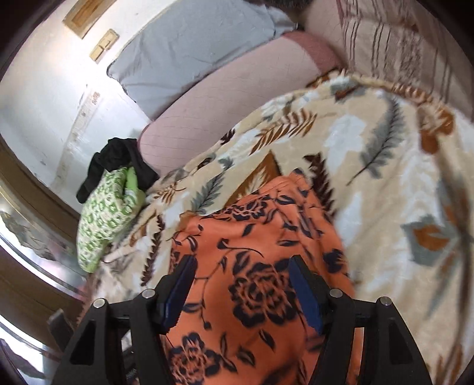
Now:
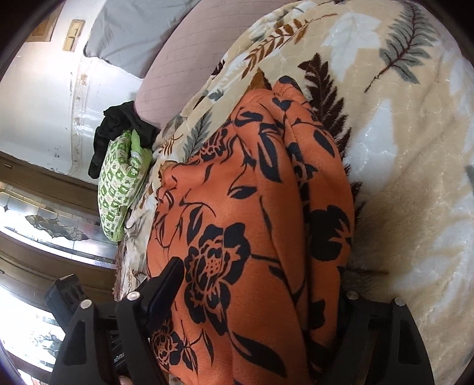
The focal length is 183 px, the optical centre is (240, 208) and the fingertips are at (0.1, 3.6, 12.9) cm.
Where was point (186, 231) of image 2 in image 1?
[232, 267]
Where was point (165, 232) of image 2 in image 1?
[200, 267]
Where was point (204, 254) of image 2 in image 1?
[253, 281]
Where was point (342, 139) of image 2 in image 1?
[331, 214]
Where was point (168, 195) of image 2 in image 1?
[191, 239]
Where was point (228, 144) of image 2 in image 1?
[269, 213]
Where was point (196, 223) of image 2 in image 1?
[243, 262]
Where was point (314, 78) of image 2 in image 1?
[316, 171]
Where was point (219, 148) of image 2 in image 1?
[257, 213]
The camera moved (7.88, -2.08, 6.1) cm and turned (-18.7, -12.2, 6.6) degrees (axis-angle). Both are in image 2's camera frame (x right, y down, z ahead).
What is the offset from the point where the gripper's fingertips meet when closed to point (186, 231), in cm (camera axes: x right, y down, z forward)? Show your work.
Same point in image 1: (232, 267)
Lens distortion: small
With the camera's turn undone = (232, 267) rotated by (18.7, 12.2, -6.6) degrees = (274, 204)
Shift in x = 274 - 186 = 88 px
Pixels from centre = 274 - 240 = 34 px
Depth = (focal length * move right - pixels from centre * move ahead) / shift = (183 * 7.88 - 34 * 6.1) / 88 = (1442.04 - 207.4) / 88 = 1234.64 / 88 = 14.0 cm
Right of the camera ~ -4.3 cm
Down from the camera ~ 1.8 cm
From the fingertips = (right, down, depth) - fingertips = (-4.3, 1.8, 14.0) - (0.1, 3.6, 12.9) = (-4.4, -1.8, 1.1) cm
Would closing now pinch that exact spot? no
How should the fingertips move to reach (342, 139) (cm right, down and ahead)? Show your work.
Same point in image 1: (331, 214)
Lens distortion: large, but it mostly cancels out here
With the camera's turn undone = (331, 214) rotated by (18.7, 12.2, -6.6) degrees = (390, 133)
Shift in x = 390 - 342 = 48 px
Pixels from centre = 390 - 240 = 150 px
Depth = (focal length * move right - pixels from centre * move ahead) / shift = (183 * 7.88 - 150 * 6.1) / 48 = (1442.04 - 915) / 48 = 527.04 / 48 = 11.0 cm
Right of the camera ~ 7.4 cm
Down from the camera ~ -5.0 cm
From the fingertips = (right, down, depth) - fingertips = (7.4, -5.0, 11.0) - (0.1, 3.6, 12.9) = (7.3, -8.6, -1.9) cm
Would closing now pinch that exact spot? no
